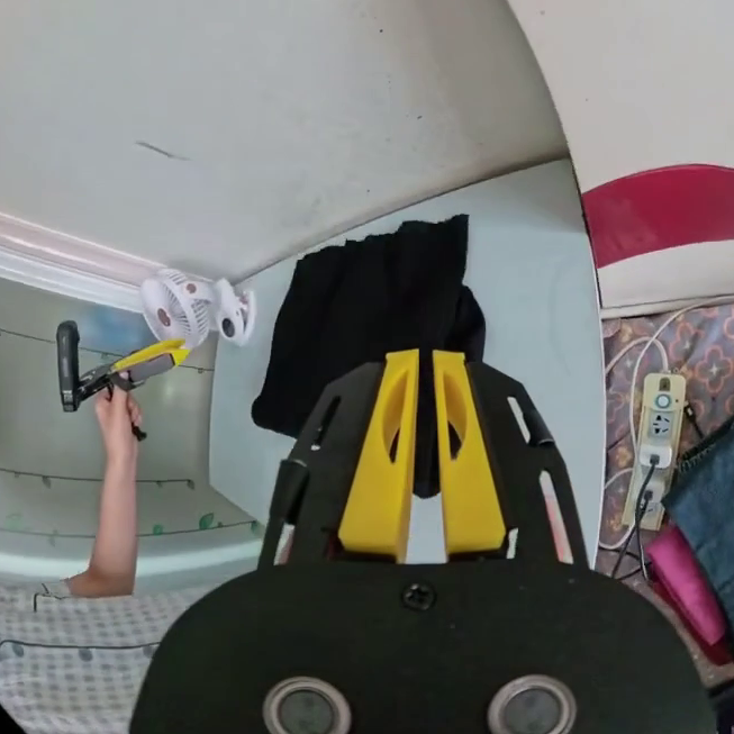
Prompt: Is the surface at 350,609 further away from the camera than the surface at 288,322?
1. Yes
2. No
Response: 2.

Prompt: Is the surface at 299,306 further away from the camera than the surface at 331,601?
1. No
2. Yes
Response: 2.

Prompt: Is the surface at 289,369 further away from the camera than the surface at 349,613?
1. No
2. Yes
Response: 2.

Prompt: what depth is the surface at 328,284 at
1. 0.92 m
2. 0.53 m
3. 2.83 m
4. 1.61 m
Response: 2.

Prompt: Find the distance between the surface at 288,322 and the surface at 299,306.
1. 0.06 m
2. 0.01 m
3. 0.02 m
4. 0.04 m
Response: 4.

